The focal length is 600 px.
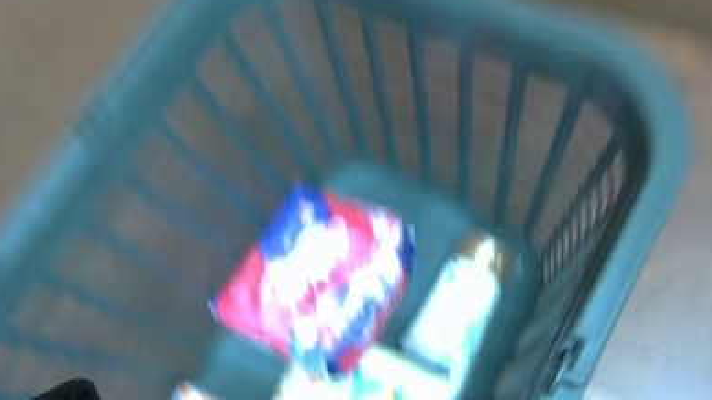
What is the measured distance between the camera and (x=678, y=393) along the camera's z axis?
478 mm

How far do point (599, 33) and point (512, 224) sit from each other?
0.232 metres

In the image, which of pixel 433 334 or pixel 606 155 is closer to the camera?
pixel 606 155

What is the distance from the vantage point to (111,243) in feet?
1.258

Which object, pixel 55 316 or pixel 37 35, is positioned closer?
pixel 55 316

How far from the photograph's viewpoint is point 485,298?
1.559 ft

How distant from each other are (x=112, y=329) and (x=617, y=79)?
1.163ft

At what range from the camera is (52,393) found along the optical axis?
0.291ft

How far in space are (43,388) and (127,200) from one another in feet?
0.419

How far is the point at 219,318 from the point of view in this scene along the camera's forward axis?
51.9 cm

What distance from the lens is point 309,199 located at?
0.507 meters

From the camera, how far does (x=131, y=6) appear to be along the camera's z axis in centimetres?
60.7

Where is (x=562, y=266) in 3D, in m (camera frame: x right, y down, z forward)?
(0.150, 0.049, 0.420)

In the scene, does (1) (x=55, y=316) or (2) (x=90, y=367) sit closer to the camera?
(1) (x=55, y=316)

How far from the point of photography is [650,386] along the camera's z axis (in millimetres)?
484

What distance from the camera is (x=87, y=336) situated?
1.312 ft

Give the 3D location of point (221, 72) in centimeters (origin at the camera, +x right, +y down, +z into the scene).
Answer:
(-8.8, -8.4, 40.3)

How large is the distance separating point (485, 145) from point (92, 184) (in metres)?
0.257

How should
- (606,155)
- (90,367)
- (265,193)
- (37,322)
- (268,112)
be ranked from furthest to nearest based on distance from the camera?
(265,193) → (268,112) → (90,367) → (37,322) → (606,155)

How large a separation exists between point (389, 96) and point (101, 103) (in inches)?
7.70

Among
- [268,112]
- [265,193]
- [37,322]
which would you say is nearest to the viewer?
[37,322]

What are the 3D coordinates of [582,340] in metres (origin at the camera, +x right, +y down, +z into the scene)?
(0.097, 0.060, 0.246)

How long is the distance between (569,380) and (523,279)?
26.6cm
